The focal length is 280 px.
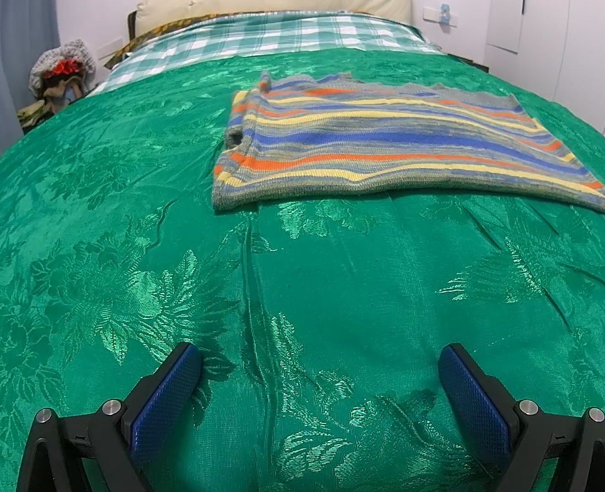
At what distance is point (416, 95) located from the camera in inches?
11.64

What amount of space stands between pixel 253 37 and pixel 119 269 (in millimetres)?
1332

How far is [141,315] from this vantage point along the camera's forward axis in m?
0.102

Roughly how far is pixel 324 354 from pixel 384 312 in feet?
0.091

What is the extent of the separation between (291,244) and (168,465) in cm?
10.2

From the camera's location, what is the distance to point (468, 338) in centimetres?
8.8

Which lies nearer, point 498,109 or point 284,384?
point 284,384

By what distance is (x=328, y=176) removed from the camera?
6.22 inches

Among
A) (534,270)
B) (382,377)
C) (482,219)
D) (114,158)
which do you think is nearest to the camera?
(382,377)

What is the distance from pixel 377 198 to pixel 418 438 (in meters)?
0.118

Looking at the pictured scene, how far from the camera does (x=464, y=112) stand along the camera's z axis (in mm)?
260

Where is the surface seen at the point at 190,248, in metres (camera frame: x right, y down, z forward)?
(-0.053, 0.001, 0.127)

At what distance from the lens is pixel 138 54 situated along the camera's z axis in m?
1.066

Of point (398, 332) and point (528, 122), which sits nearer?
point (398, 332)

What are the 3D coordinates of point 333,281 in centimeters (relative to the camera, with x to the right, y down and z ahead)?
(1.2, 1.4, 11.0)

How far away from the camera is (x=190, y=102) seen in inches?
12.76

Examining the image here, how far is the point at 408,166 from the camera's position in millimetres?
160

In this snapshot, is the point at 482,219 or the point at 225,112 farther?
the point at 225,112

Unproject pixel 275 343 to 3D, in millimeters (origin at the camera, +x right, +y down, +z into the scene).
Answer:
(-9, 33, 93)

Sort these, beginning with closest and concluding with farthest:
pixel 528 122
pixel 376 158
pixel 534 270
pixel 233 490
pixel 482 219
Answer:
1. pixel 233 490
2. pixel 534 270
3. pixel 482 219
4. pixel 376 158
5. pixel 528 122

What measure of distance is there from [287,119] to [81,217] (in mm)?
174

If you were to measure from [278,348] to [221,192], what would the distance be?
0.305ft

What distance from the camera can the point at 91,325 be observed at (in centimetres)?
9.6
